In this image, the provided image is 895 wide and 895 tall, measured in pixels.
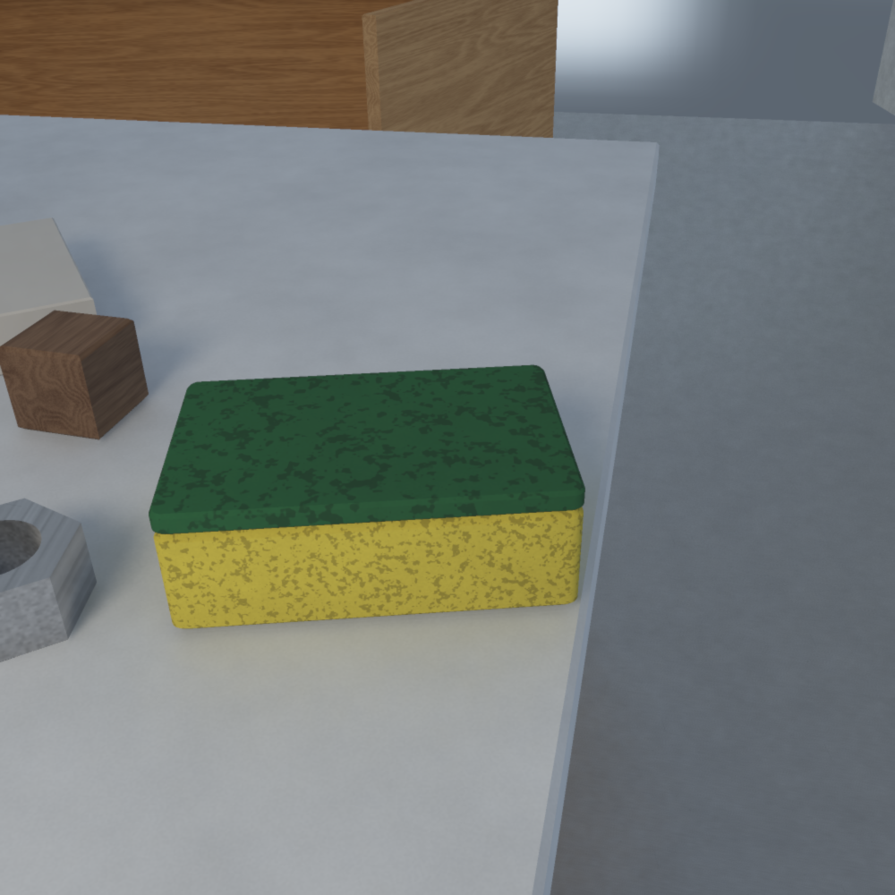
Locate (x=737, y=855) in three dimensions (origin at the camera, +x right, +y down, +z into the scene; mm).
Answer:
(358, 503, 1206)

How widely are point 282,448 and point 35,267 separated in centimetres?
20.6

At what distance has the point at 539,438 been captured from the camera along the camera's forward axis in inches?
10.04

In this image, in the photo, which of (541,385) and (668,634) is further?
(668,634)

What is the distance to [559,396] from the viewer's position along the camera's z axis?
1.147 ft

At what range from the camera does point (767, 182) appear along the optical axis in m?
3.51

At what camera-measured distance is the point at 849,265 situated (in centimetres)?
282.8

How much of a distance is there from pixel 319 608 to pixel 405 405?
0.06 metres

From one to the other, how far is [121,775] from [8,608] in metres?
0.05

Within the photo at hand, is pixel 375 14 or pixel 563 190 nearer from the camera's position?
pixel 563 190

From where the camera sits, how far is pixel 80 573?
0.25m

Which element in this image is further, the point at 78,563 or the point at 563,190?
the point at 563,190

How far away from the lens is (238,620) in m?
0.25

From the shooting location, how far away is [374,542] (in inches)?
9.33

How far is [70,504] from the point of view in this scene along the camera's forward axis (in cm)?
29.7

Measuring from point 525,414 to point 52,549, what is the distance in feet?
0.42

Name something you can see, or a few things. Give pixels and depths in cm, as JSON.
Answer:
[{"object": "cube", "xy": [73, 373], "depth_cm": 31.5}]

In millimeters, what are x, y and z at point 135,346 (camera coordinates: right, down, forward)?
(-109, -35, 340)
